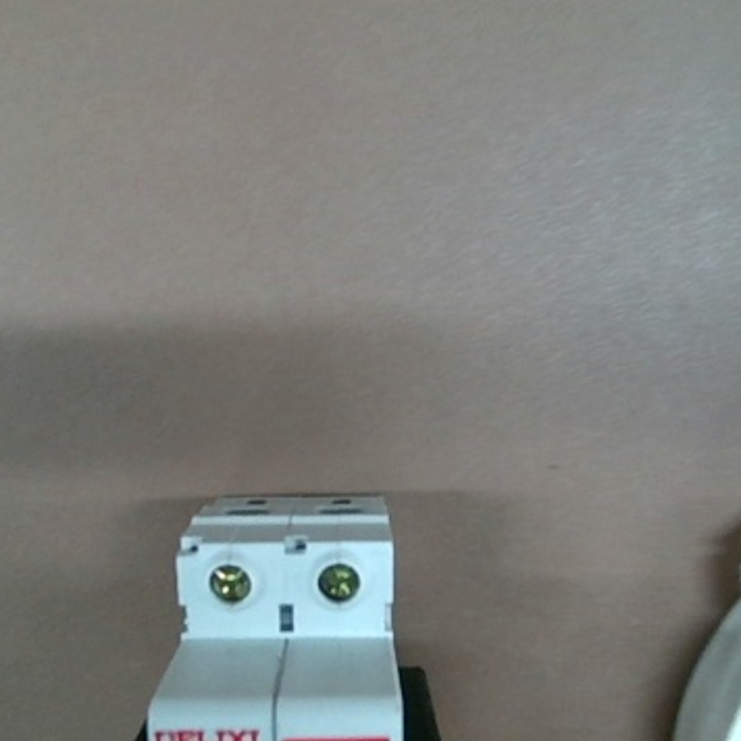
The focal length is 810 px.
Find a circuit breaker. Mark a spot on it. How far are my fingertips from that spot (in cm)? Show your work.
Where the fingertips would meet: at (295, 712), depth ≈ 16.4 cm
Circuit breaker: at (275, 712), depth ≈ 11.9 cm
Forward = object depth - fingertip depth = 11.9 - 16.4 = -4.5 cm
Right of the fingertips ≈ 0.0 cm
Down from the fingertips ≈ -1.6 cm
Total distance = √(forward² + right² + down²) = √((-4.5)² + 0.0² + (-1.6)²) = 4.8 cm
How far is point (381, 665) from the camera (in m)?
0.130
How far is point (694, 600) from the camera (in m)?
0.174
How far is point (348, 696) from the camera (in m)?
0.121
